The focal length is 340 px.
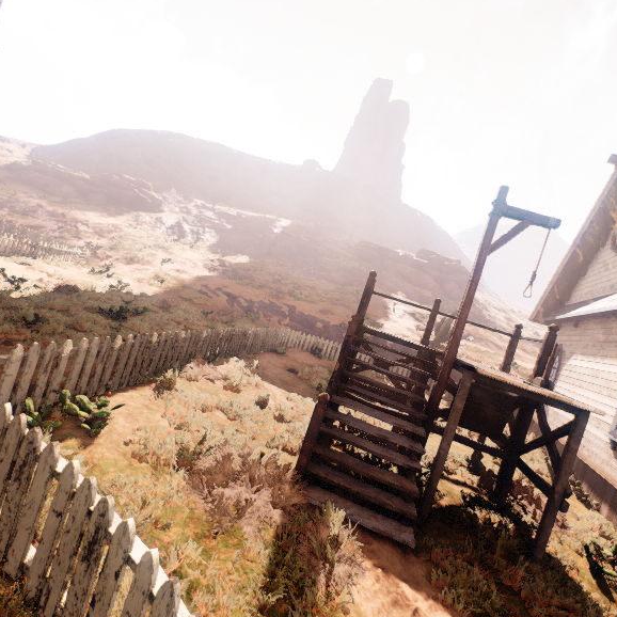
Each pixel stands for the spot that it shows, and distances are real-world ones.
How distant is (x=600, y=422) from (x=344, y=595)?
9.26 m

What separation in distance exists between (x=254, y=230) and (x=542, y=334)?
138ft

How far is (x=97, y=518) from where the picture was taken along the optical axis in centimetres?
228

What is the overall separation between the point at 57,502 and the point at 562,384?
14.3 metres

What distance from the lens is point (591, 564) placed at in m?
5.19

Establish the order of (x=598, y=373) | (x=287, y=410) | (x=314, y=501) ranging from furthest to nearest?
(x=598, y=373) > (x=287, y=410) > (x=314, y=501)

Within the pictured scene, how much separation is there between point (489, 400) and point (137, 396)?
6.38 metres

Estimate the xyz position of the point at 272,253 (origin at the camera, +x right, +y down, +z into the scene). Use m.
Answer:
(-4.54, -7.14, 43.84)

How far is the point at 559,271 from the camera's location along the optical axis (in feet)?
44.5

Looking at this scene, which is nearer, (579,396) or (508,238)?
(508,238)

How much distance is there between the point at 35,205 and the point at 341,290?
30085 mm

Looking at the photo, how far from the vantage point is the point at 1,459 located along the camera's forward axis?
2.87 meters

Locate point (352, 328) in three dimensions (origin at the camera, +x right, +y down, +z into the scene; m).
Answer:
(0.78, 0.33, 5.97)

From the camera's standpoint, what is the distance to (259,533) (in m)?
3.67

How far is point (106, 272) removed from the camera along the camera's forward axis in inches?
874

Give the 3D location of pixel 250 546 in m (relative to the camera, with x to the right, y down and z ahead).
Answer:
(-0.57, 2.32, 3.43)

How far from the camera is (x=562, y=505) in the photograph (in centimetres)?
481

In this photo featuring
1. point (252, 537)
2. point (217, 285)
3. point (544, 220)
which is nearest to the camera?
point (252, 537)

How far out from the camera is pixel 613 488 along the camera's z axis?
763 centimetres

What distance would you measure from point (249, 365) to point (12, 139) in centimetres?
6338

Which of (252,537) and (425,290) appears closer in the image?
(252,537)

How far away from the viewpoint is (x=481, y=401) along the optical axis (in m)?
6.21

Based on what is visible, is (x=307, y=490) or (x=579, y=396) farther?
(x=579, y=396)
